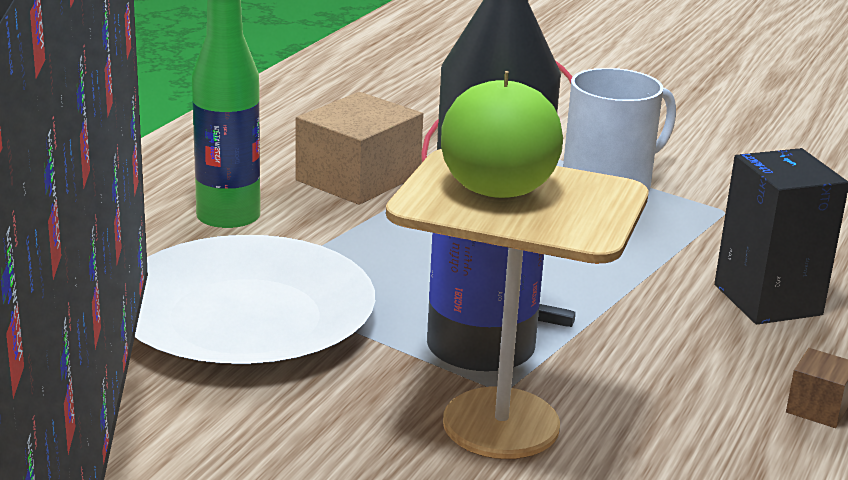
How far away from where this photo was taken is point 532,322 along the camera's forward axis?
110.6 cm

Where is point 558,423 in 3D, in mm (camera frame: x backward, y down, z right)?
(-1030, 134, 98)

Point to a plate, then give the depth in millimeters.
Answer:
(251,299), 1177 millimeters

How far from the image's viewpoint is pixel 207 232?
50.87 inches

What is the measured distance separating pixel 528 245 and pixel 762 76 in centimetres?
92.9

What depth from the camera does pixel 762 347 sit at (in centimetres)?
115.3

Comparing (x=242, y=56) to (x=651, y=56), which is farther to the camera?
(x=651, y=56)

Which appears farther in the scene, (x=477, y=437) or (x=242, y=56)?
(x=242, y=56)

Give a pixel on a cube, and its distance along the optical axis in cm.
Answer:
[819, 388], 104.6 cm

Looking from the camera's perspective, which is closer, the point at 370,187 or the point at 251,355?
the point at 251,355

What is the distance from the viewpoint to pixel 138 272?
940mm

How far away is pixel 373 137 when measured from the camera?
134.0 cm

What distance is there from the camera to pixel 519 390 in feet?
3.50

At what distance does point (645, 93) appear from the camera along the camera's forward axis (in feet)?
4.63

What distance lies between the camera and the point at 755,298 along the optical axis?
1.18 meters

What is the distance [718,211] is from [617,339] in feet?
0.93

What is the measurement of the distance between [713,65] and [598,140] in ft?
1.50

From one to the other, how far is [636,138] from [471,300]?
363 mm

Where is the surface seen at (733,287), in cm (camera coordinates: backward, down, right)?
(-121.3, 4.1, 26.6)
